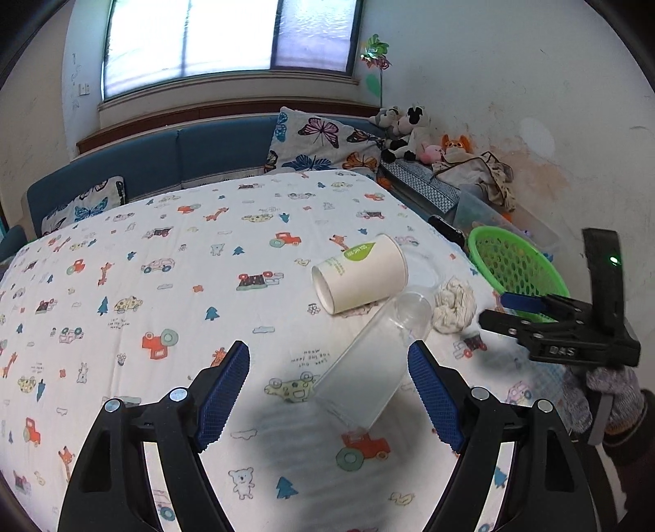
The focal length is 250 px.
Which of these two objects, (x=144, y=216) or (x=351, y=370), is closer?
(x=351, y=370)

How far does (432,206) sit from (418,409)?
1065mm

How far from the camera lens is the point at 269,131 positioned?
3.497ft

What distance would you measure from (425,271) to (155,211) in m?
0.487

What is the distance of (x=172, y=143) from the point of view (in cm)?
90.9

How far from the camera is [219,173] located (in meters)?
1.082

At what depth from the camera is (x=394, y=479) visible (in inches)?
5.85

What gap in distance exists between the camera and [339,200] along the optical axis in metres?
0.475

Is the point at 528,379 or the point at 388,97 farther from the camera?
the point at 388,97

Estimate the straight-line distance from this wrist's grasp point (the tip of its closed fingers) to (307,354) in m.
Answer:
0.108

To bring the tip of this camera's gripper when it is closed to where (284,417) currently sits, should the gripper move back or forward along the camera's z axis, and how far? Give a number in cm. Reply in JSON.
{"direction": "forward", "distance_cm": 5.3}

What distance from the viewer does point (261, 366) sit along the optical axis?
0.215 m

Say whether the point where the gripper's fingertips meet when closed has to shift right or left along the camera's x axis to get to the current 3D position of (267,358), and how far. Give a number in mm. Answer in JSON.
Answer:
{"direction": "left", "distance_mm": 55}

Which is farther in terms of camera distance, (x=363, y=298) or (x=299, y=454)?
(x=363, y=298)

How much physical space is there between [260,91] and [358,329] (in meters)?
1.915

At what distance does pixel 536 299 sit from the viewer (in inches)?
8.20

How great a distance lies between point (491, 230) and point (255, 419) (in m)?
0.541

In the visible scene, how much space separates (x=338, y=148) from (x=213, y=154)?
61.4 cm

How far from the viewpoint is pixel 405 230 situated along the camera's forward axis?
16.54 inches

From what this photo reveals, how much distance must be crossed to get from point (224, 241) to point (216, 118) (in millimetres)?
1172

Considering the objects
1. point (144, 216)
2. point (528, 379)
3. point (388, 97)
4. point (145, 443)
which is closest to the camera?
point (145, 443)

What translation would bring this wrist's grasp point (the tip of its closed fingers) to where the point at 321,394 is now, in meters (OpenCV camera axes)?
(-0.005, 0.065, 0.072)

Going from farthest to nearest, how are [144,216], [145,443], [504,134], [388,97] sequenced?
[388,97] > [504,134] > [144,216] > [145,443]

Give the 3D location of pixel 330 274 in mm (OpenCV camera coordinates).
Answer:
(4, -4, 237)

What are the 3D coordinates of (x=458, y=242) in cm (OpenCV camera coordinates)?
(52.6, -14.3, 90.6)

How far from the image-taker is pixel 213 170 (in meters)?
1.061

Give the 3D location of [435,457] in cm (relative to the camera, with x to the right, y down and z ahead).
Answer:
(9.3, 15.3, 16.1)
